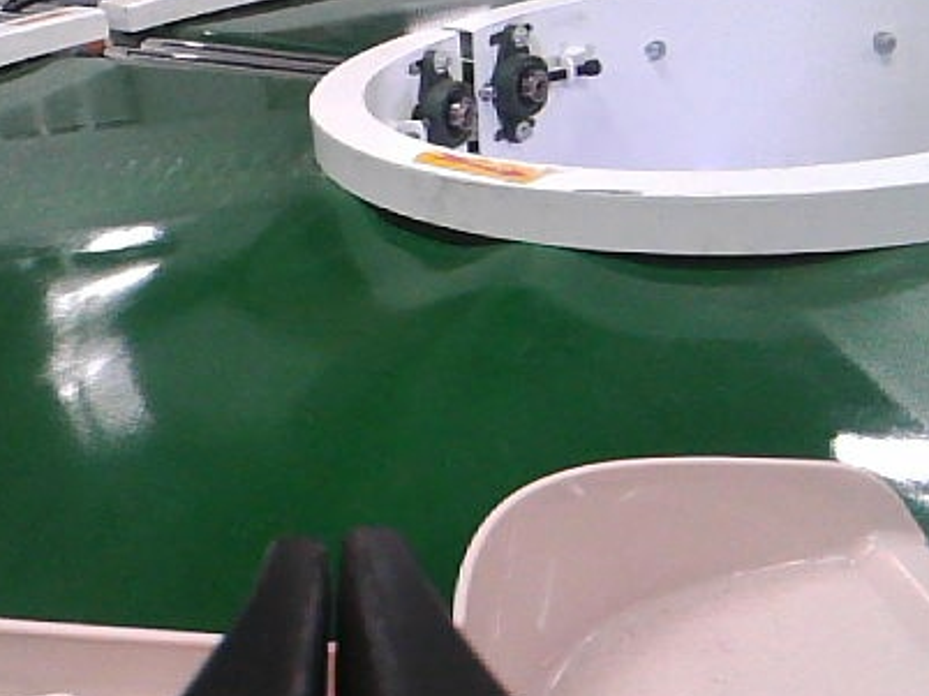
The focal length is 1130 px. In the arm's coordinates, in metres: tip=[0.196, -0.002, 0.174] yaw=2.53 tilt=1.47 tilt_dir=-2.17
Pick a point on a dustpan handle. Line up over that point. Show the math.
Dustpan handle: pixel (12, 694)
Where the gripper would land: below the picture
Gap right in the picture ~ -0.072 m
Gap up in the picture ~ 0.079 m
Picture right, in the arm's axes = (cos(yaw), sin(yaw)) = (cos(2.53), sin(2.53)) = (-0.819, 0.574)
Picture up, in the arm's axes = (-sin(yaw), cos(yaw)) = (-0.574, -0.819)
Move = gap right * picture right + gap up * picture up = -0.072 * (-0.819, 0.574) + 0.079 * (-0.574, -0.819) = (0.014, -0.106) m
New position = tip + move = (0.196, -0.002) + (0.014, -0.106) = (0.210, -0.108) m
Length of the move = sqrt(0.014**2 + (-0.106)**2) = 0.107 m
Lined up before the move (within 0.02 m)? 0.107 >= 0.02, so no
